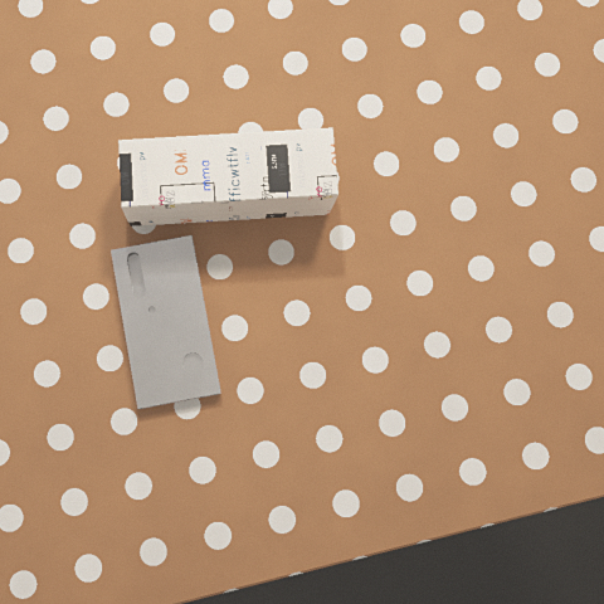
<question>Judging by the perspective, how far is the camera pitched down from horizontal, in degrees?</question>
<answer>80</answer>
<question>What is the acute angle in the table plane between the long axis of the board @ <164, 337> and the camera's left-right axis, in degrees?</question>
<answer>79</answer>
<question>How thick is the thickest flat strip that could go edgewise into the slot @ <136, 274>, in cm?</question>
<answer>1.0</answer>
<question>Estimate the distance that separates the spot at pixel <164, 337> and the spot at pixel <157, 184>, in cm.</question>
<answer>12.2</answer>
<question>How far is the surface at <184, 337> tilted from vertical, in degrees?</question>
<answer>90</answer>
